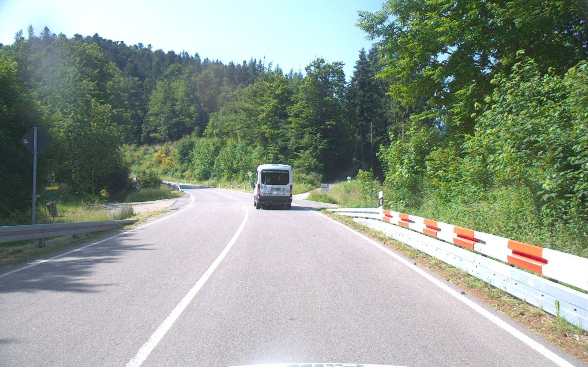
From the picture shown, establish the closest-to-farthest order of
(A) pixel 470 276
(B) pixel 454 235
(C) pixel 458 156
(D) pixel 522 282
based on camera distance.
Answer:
(D) pixel 522 282, (A) pixel 470 276, (B) pixel 454 235, (C) pixel 458 156

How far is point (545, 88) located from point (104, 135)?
168ft

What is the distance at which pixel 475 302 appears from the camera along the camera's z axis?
21.2 feet

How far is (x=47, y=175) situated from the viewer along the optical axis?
85.7ft

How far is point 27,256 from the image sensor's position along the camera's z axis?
34.6ft

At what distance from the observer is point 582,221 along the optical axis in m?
9.31

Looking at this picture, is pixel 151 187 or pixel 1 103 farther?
pixel 151 187

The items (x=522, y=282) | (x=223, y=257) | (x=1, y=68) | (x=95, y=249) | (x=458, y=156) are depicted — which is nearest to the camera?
(x=522, y=282)

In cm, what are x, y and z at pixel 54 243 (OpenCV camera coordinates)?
(-618, 152, 1253)

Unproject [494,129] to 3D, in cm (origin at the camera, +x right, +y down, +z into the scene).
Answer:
(589, -145, 1486)

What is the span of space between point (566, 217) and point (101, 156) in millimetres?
54343

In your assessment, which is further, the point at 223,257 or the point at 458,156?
the point at 458,156

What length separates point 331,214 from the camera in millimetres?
23415

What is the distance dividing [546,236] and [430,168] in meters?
8.18

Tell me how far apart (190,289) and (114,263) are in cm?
331

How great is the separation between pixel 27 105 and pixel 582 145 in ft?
82.4

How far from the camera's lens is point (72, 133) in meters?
51.6

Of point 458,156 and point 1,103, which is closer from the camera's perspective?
point 458,156

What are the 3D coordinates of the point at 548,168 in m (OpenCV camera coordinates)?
(5.41, -0.24, 10.71)

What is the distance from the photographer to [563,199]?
9522 mm

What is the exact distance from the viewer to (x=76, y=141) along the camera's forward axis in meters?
50.9

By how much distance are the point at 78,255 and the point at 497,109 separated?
39.9 ft

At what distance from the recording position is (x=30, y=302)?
21.3 ft
